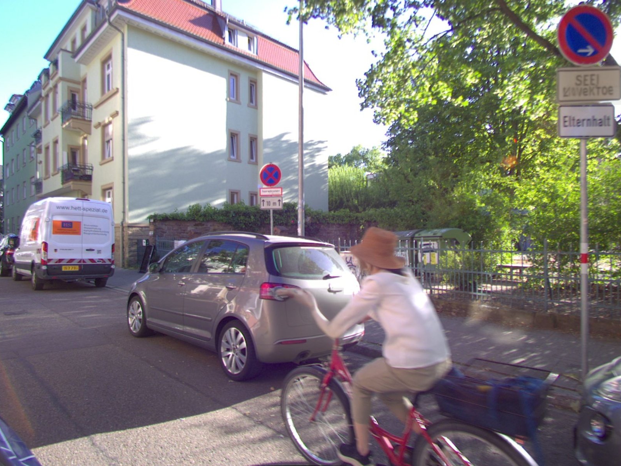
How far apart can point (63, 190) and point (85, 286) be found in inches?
522

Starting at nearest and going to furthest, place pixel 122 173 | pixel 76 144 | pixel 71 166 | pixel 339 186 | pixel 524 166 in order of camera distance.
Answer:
pixel 524 166 < pixel 122 173 < pixel 71 166 < pixel 76 144 < pixel 339 186

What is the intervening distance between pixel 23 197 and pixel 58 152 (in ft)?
58.1

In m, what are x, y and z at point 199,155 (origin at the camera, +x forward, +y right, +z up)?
(20.50, -5.91, 4.03)

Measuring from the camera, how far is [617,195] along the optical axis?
745 centimetres

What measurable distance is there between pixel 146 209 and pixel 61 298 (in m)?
8.43

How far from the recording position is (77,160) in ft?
75.1

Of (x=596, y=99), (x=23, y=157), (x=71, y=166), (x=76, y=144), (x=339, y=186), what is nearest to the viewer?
(x=596, y=99)

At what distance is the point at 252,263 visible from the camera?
4124 millimetres

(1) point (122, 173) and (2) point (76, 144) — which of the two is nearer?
(1) point (122, 173)

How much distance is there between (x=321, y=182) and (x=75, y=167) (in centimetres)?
1601

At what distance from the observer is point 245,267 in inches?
165

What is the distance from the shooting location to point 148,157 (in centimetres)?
1847

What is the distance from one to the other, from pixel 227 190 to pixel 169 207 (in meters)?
3.59

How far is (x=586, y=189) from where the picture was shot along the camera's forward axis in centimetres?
861

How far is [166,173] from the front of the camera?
19.1 metres

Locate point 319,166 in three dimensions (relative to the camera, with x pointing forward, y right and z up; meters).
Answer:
(26.55, 0.58, 4.40)

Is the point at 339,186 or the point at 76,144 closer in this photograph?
the point at 76,144

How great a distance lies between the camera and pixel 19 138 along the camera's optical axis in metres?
36.9

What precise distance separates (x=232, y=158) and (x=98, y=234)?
446 inches

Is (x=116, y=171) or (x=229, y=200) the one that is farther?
(x=229, y=200)

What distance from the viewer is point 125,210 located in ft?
58.9

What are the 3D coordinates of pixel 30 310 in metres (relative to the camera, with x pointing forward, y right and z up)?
(7.70, -5.67, -1.53)
